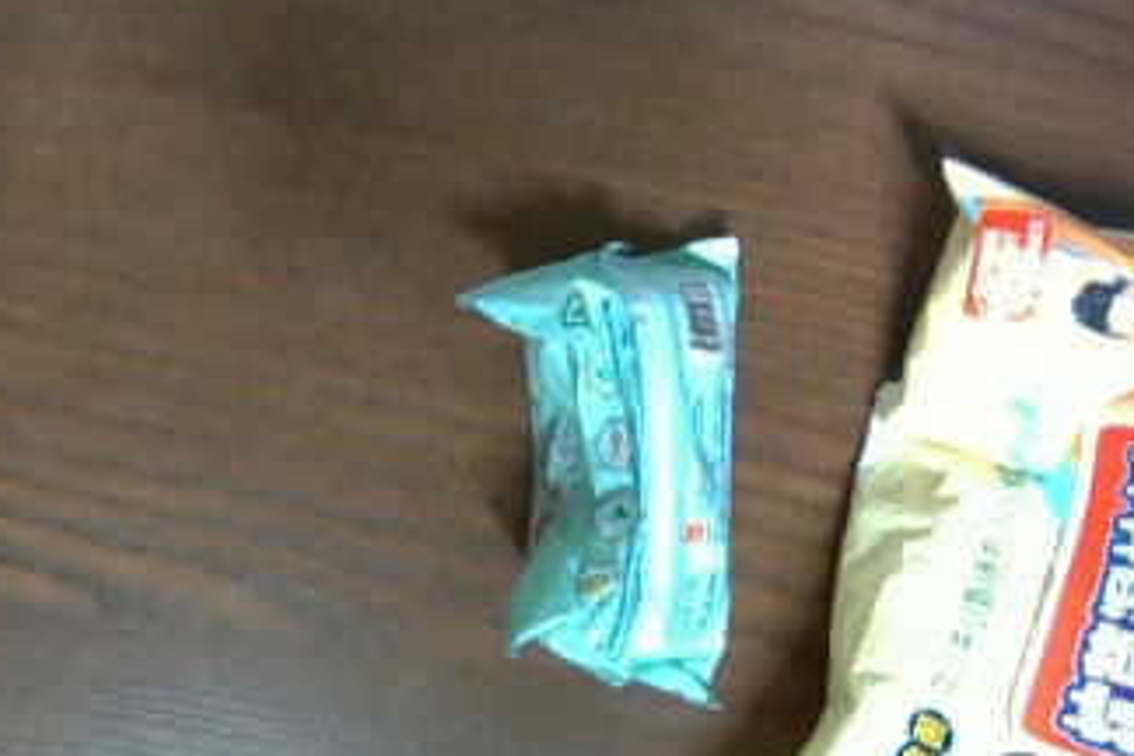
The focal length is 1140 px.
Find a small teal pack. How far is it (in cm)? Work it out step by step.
Location: (621, 316)
Opposite edges: (598, 253), (598, 673)
Apparent size = 673 - 253 = 420 px
Real size ≈ 10.6 cm
Depth = focal length × real size / apparent size = 1140 × 10.6 / 420 = 28.8 cm
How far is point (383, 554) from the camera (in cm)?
31.7
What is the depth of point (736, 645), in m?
0.32
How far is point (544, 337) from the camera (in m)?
0.28
